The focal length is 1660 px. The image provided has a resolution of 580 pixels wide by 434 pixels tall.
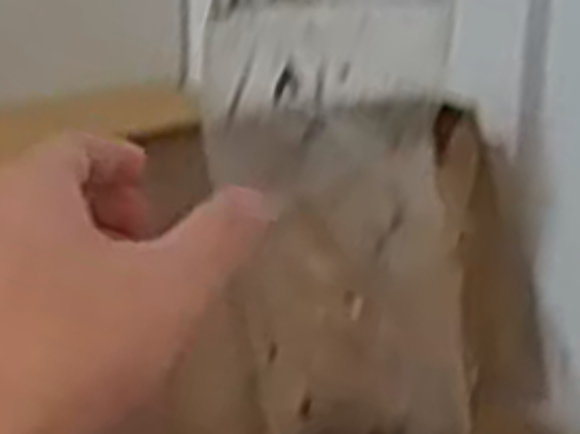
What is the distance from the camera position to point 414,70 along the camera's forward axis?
683mm

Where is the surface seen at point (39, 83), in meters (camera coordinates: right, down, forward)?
(-0.171, -0.091, 1.120)

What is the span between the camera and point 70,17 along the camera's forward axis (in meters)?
1.117

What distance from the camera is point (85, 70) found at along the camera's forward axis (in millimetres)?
1129

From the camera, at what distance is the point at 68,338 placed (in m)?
0.445

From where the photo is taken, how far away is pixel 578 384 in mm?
768

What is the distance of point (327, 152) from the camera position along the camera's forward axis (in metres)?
0.659

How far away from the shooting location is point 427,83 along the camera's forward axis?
0.687m

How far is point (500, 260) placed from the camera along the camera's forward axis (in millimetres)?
748

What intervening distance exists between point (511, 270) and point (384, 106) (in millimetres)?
115

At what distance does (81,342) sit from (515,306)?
33.9 cm

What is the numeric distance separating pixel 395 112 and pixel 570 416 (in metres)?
0.161

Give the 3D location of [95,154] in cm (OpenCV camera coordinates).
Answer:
(-6.3, -2.0, 54.0)

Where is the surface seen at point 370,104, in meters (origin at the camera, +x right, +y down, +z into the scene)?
(0.032, -0.045, 0.676)

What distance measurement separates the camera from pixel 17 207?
1.548 feet
